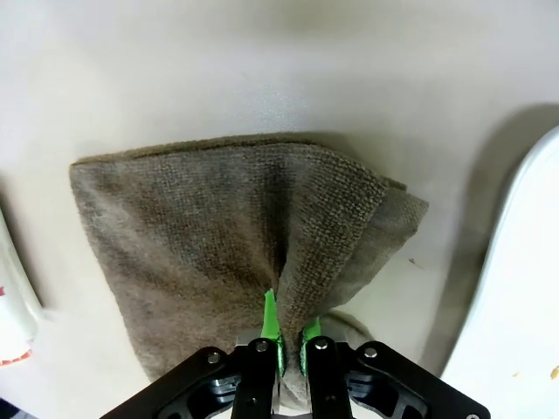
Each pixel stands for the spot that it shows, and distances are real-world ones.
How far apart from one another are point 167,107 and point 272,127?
0.05 meters

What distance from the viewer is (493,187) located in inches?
4.95

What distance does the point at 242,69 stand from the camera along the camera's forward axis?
0.12 metres

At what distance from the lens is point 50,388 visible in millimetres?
276

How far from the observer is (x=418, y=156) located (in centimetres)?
12.5

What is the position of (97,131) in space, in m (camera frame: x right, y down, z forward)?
(-0.088, -0.041, 0.133)

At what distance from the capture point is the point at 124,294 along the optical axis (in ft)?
0.51

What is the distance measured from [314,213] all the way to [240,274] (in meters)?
0.05

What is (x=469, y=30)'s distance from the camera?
98 mm

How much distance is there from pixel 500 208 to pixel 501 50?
0.07 meters

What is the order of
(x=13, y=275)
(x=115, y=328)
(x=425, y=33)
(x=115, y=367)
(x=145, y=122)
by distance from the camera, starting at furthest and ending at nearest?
(x=115, y=367) > (x=115, y=328) > (x=13, y=275) > (x=145, y=122) > (x=425, y=33)

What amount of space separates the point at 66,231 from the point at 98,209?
46mm

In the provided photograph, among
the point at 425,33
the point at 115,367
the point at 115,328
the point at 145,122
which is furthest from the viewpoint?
the point at 115,367

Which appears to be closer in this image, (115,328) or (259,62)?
(259,62)

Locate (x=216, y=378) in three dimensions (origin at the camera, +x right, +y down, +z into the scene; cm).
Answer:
(-1.8, 4.7, 8.4)

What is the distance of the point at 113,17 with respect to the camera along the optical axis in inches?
4.25

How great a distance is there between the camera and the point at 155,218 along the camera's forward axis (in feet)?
0.43

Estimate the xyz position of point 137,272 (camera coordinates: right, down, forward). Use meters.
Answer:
(-0.071, 0.028, 0.148)

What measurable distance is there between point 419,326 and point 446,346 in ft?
0.10

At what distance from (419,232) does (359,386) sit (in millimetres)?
78

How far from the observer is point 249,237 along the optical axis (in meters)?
0.13

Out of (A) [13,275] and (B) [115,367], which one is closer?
(A) [13,275]

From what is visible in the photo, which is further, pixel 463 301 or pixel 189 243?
pixel 463 301
